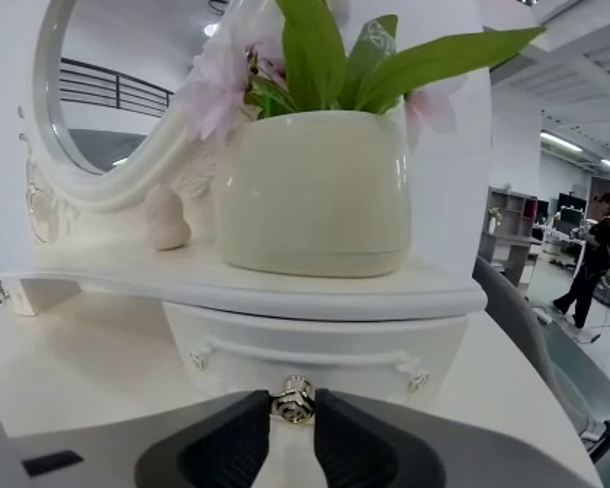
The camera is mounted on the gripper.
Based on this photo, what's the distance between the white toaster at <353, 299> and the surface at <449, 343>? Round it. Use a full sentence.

I don't see any white toaster in this image.

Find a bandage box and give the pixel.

No bandage box in view, so I can't say.

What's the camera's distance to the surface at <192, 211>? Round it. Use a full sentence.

The depth at the surface at <192, 211> is 24 cm.

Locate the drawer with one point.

<381, 353>

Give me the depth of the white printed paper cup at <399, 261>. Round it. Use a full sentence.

This image doesn't seem to have a white printed paper cup in it.

